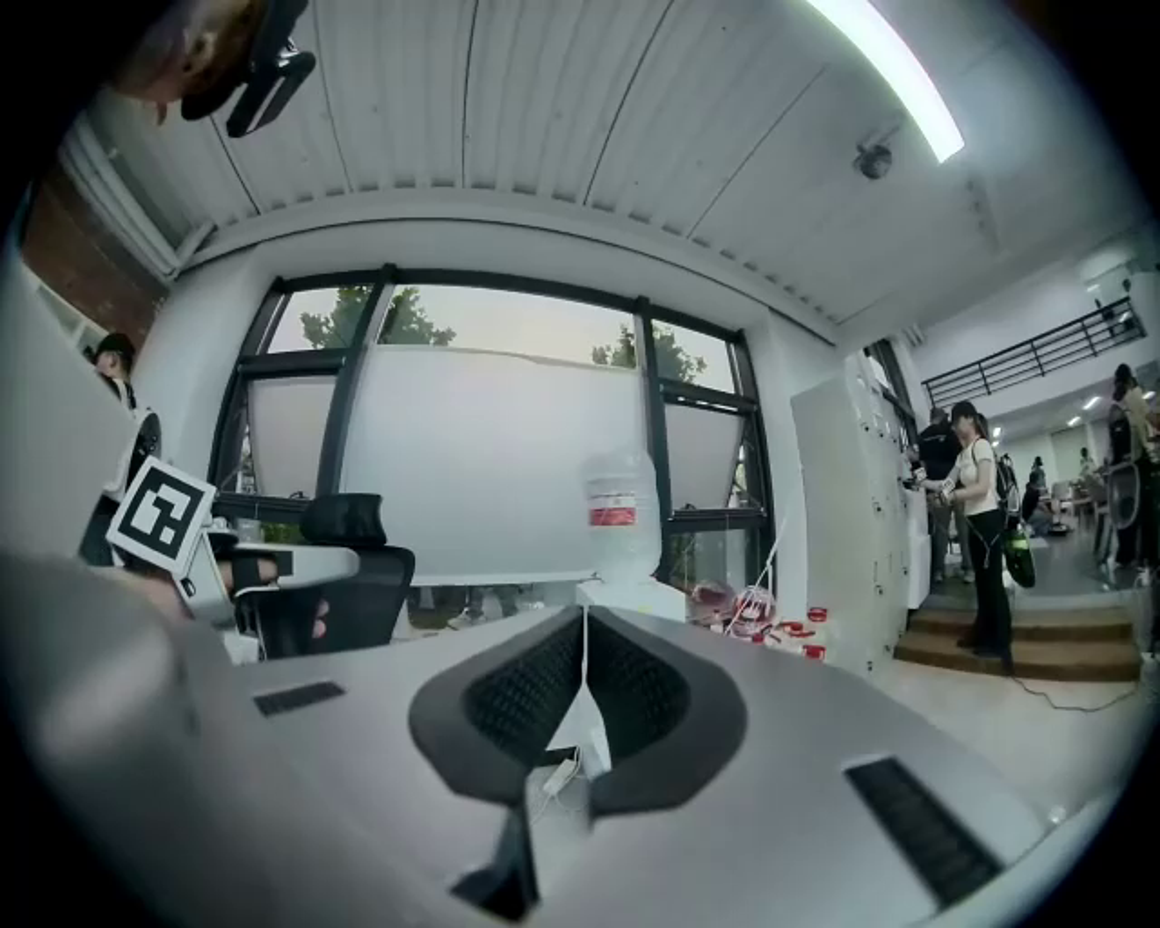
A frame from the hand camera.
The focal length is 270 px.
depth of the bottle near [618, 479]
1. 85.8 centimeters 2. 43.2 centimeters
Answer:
1.
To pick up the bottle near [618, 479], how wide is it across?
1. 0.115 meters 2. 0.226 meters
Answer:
2.
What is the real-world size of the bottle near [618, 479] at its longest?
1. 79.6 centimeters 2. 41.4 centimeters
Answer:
2.
